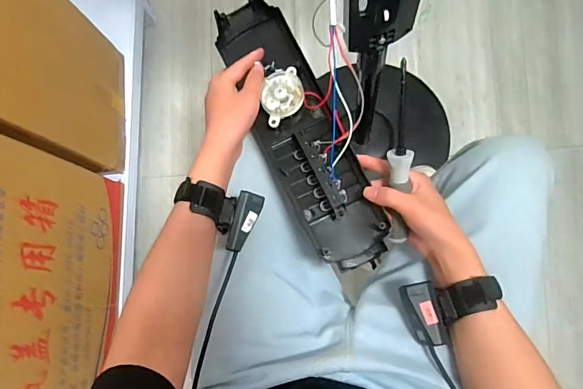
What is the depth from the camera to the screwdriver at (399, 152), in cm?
44.5
